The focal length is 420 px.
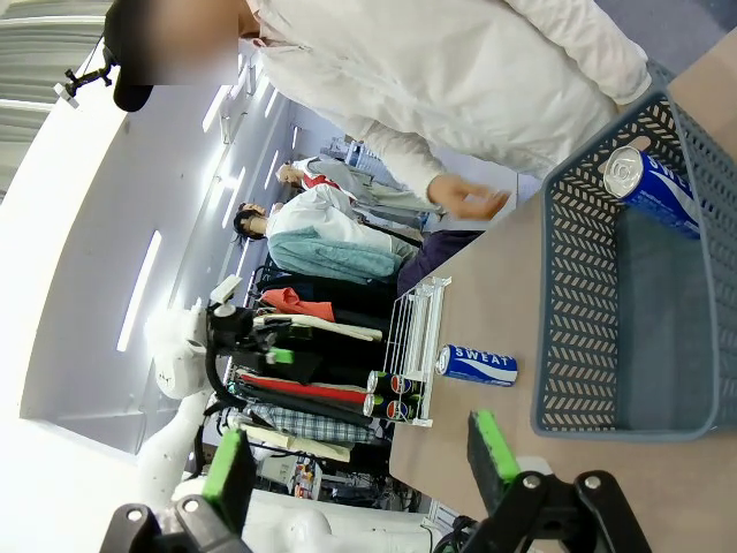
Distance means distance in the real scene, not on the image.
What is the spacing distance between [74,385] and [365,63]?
120.14 inches

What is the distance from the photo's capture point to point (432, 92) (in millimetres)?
569

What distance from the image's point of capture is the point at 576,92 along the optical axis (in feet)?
1.735

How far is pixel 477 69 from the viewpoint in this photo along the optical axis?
20.74 inches

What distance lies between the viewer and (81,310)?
2.464 metres

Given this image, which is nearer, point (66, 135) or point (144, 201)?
point (66, 135)

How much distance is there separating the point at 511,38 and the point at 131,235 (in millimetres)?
3238

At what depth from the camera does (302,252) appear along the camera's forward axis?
87.63 inches

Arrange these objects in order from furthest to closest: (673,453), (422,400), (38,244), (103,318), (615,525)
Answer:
1. (103,318)
2. (38,244)
3. (422,400)
4. (673,453)
5. (615,525)

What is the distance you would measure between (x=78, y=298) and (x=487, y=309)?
9.117 feet

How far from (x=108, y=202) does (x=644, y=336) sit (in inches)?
123.56

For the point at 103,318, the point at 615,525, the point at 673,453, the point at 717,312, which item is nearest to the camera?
the point at 615,525

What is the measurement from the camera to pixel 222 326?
28.78 inches

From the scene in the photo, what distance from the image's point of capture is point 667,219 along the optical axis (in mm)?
341

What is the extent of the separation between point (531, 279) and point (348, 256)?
160.3 cm

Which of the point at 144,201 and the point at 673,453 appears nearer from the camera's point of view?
the point at 673,453

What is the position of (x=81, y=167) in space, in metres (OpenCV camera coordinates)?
(-1.865, -0.758, 2.172)

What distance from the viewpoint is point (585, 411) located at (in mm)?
406

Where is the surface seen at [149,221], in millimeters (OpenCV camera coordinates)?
(-1861, -532, 3165)

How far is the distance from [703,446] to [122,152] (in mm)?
3310

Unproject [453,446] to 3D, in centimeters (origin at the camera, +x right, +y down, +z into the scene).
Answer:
(17.1, 33.0, 79.7)

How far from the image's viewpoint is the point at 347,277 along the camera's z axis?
89.95 inches

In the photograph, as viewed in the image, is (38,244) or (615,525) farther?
(38,244)
